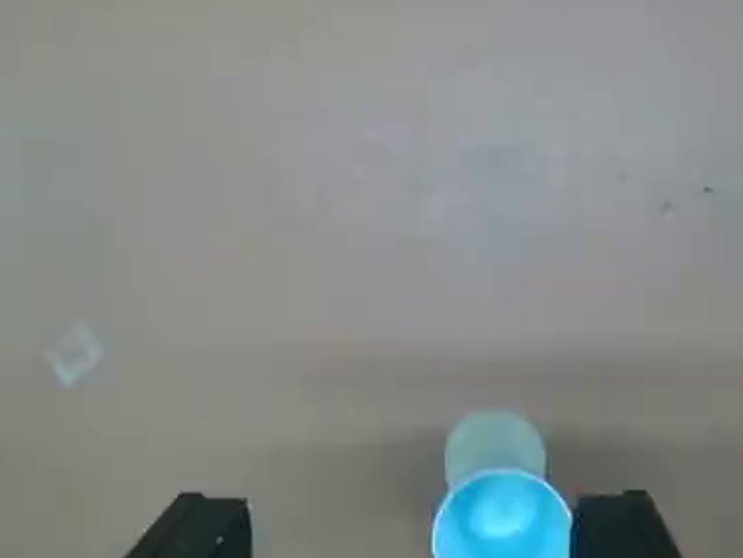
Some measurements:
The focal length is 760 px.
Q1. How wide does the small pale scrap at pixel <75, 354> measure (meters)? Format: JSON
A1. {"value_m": 0.046}

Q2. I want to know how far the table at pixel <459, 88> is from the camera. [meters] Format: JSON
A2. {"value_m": 0.547}

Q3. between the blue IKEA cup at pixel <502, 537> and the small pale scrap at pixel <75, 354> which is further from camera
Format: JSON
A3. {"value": "small pale scrap"}

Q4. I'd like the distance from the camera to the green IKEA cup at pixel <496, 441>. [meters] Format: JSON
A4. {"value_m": 0.501}

